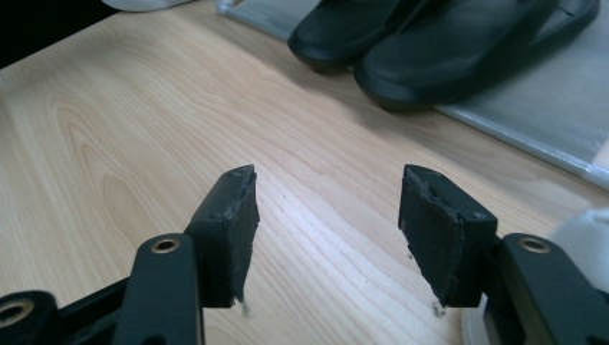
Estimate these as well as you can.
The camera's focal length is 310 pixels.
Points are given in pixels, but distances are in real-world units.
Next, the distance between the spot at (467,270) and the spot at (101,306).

~0.081m.

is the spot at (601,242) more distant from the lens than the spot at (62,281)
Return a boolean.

False

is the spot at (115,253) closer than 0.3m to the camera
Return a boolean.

True

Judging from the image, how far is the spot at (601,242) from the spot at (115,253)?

~0.268m.

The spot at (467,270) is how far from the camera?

~0.073m.

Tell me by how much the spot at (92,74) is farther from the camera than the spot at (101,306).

~0.324m.

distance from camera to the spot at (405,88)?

~0.233m.

